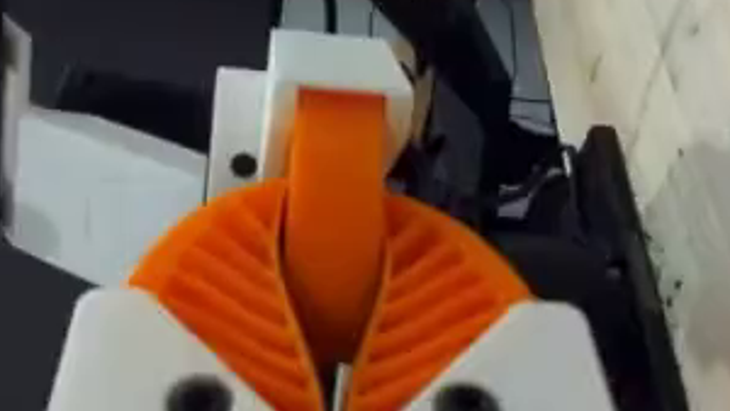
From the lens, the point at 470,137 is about 74.6 centimetres away.
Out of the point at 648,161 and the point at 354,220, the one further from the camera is the point at 648,161.
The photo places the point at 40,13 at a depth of 333.1 centimetres.
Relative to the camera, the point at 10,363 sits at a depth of 236.8 centimetres.
